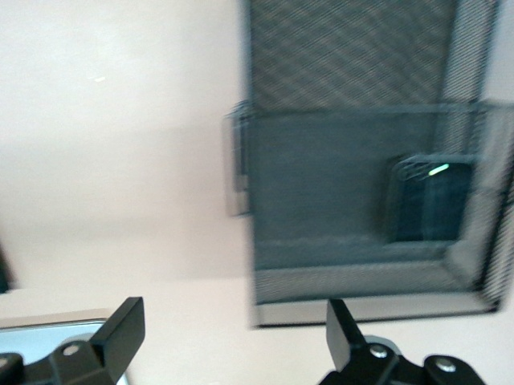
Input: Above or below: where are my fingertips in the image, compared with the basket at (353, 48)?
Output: In the image, the fingertips are below the basket at (353, 48).
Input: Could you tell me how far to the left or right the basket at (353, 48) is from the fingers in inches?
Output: 4.8 in right to line up with the basket at (353, 48).
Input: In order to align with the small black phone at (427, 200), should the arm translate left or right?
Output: Right, as far as I can tell.
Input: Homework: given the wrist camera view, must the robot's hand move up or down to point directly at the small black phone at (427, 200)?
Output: Nudge it up.
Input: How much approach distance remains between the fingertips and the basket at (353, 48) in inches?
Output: 8.4 in ahead.
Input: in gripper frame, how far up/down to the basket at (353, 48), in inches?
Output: For the arm to point straight at the basket at (353, 48), its up/down shift in gripper coordinates is 8.0 in up.
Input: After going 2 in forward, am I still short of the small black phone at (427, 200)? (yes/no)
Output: yes
